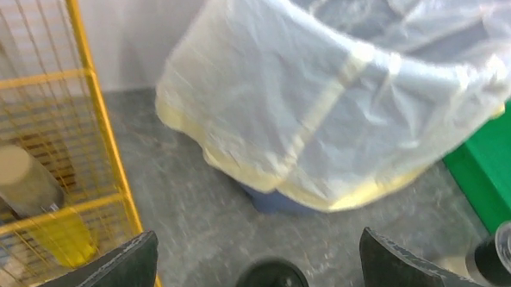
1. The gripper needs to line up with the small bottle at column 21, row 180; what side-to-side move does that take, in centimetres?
Should be 14.5 centimetres to the left.
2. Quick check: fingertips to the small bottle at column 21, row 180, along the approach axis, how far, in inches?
Looks like 2.7 inches.
